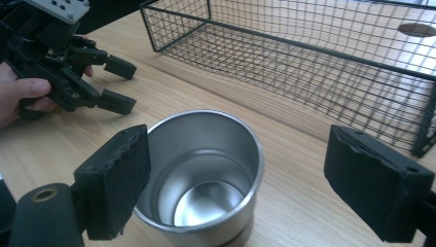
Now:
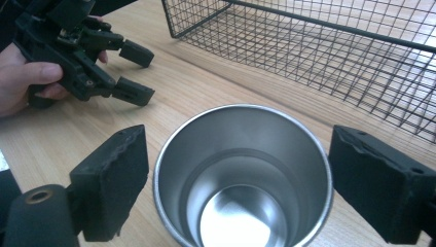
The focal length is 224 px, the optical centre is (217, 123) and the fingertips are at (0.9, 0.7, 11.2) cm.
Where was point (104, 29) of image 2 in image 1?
[89, 46]
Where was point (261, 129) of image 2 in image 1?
[218, 130]
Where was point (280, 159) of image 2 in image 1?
[235, 155]
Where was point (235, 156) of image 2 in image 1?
[202, 155]
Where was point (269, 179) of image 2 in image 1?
[231, 173]
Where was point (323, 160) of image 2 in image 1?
[258, 152]
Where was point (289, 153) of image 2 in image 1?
[240, 150]
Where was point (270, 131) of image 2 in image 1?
[225, 131]
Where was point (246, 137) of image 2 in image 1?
[208, 138]
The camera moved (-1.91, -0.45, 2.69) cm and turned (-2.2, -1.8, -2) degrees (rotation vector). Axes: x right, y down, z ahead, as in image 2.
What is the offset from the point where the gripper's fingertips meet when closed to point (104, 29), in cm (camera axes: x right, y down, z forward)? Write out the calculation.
Match in image 1: (89, 46)
Lens distortion: small
Without the rotation = (89, 46) rotated by (2.2, 1.8, 2) degrees = (99, 33)
Parallax in x = 99 - 104 = -5 px, too small to triangulate
Depth ≈ 27.4 cm
Right of the camera ≈ -14.0 cm
Down from the camera ≈ -11.6 cm
From the fingertips = (right, down, depth) - fingertips = (-14.0, -11.6, 27.4) - (0.9, 0.7, 11.2) = (-14.9, -12.3, 16.2) cm
Would closing now pinch that exact spot? no
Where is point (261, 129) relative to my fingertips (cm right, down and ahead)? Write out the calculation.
Match in image 1: (218, 130)
Lens distortion: small
Without the rotation = (218, 130) rotated by (2.2, 1.8, 2) degrees = (225, 122)
Parallax in x = 225 - 261 = -36 px
Pixels from centre = 225 - 217 = 8 px
Depth = (focal length * move right - pixels from centre * move ahead) / parallax = (224 * (-1.91) - 8 * 2.69) / (-36) = (-427.84 - 21.52) / (-36) = -449.36 / (-36) = 12.5 cm
Right of the camera = (x - centre x) * depth / focal length = (261 - 217) * 12.5 / 224 = 2.5 cm
Down from the camera = (y - centre y) * depth / focal length = (129 - 123) * 12.5 / 224 = 0.3 cm
From the fingertips = (right, down, depth) - fingertips = (2.5, 0.3, 12.5) - (0.9, 0.7, 11.2) = (1.6, -0.4, 1.3) cm
Would closing now pinch that exact spot? maybe
